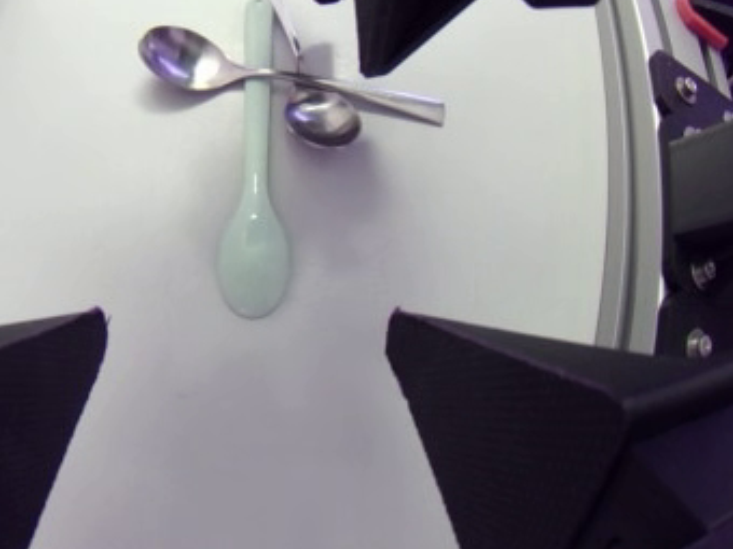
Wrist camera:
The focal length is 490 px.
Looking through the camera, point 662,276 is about 0.166 meters away.
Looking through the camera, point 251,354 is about 0.163 meters away.
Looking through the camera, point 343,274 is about 0.177 meters away.
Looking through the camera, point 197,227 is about 0.167 meters away.
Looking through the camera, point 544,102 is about 0.220 meters away.
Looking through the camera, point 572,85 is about 0.228 meters away.
